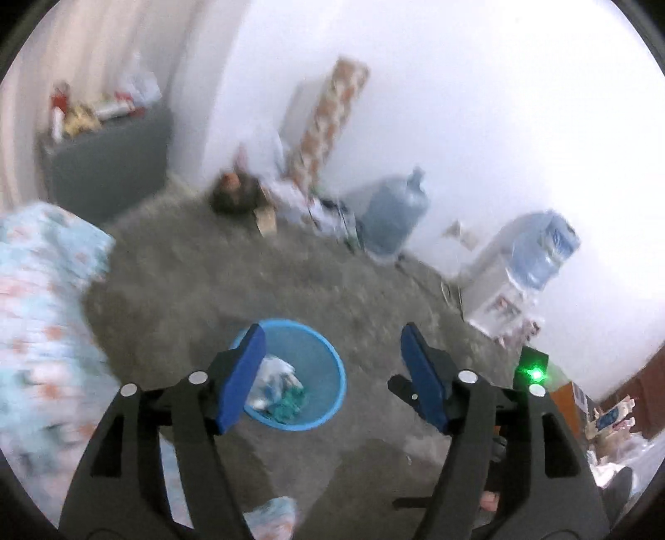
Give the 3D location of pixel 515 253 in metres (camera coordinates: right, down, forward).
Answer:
(0.897, -0.056, 1.035)

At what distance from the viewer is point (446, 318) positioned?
1.18 metres

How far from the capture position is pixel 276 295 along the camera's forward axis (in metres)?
0.88

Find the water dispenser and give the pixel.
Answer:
(515, 283)

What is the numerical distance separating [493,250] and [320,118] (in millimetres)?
1136

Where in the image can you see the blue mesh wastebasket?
(333, 362)

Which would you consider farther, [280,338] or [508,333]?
[508,333]

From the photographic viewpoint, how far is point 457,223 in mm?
1236

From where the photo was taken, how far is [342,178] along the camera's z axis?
1345 millimetres

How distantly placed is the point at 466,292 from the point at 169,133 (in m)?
1.70

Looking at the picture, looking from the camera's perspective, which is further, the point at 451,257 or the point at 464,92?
the point at 451,257

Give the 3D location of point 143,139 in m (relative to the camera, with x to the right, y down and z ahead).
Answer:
(-0.718, -0.473, 0.675)

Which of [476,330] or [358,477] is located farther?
[476,330]

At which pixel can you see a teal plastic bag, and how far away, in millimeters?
(289, 405), 571 millimeters

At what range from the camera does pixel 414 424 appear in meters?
0.71

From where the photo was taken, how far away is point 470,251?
50.68 inches

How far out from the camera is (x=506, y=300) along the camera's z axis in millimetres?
1078

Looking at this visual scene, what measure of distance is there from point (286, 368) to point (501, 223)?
123.4cm

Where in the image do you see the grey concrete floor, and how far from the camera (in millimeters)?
[249,283], 862 millimeters

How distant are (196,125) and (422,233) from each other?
4.126ft

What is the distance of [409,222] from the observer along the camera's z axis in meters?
1.16
